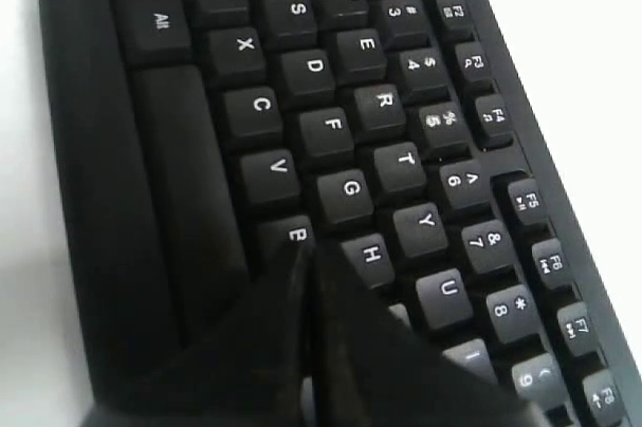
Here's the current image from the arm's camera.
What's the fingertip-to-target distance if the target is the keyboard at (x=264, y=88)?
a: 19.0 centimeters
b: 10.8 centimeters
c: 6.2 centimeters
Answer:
c
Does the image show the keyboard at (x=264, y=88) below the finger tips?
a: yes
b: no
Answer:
b
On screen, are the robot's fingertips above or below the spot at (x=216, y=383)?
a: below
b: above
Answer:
b
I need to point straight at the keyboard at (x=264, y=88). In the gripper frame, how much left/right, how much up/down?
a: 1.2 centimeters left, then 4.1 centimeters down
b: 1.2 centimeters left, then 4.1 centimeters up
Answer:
b
